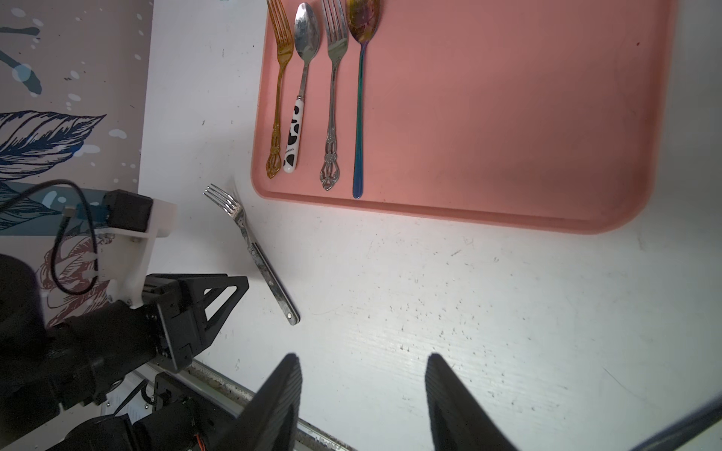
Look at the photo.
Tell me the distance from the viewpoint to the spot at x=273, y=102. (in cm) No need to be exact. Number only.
34
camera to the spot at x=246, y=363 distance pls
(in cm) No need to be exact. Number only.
34
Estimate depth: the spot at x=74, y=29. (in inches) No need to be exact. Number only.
18
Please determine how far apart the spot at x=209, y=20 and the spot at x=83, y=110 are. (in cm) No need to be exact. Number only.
30
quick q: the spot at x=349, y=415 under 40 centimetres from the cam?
yes
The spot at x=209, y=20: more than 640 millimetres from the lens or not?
no
